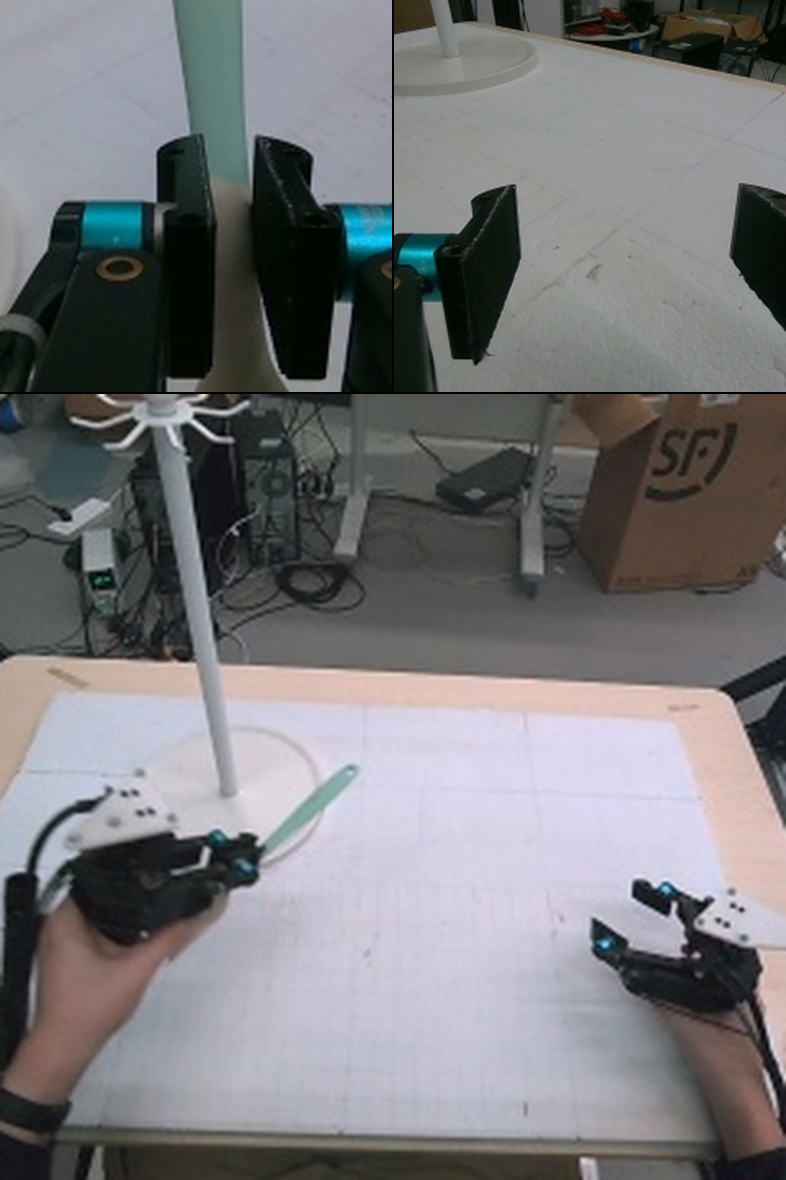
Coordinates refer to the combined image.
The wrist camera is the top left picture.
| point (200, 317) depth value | 3.1 inches |
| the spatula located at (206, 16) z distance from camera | 4.9 inches |
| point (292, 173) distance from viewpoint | 3.6 inches |
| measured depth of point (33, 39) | 15.9 inches |
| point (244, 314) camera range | 3.9 inches |
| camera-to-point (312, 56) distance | 16.7 inches |
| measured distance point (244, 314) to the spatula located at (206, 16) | 2.7 inches |
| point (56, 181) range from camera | 12.4 inches |
